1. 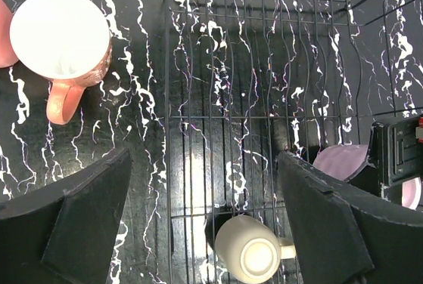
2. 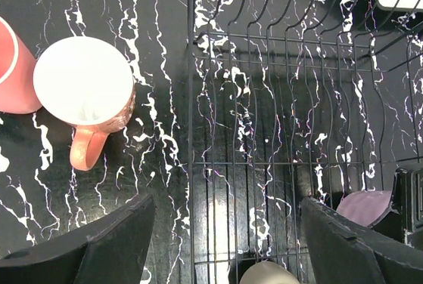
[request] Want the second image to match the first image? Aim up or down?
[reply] Down.
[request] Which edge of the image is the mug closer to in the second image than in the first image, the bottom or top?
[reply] Bottom.
